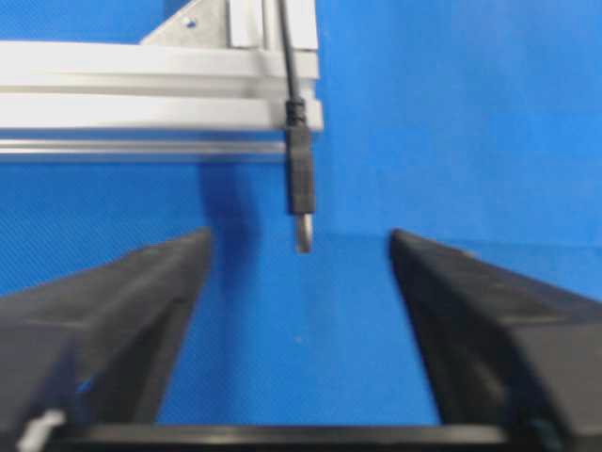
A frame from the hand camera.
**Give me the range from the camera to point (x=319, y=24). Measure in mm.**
242

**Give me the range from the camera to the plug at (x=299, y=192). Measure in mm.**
179

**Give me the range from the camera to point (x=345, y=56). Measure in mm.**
239

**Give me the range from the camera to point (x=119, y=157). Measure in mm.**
204

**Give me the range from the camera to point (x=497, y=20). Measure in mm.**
259

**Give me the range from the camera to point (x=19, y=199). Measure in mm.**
198

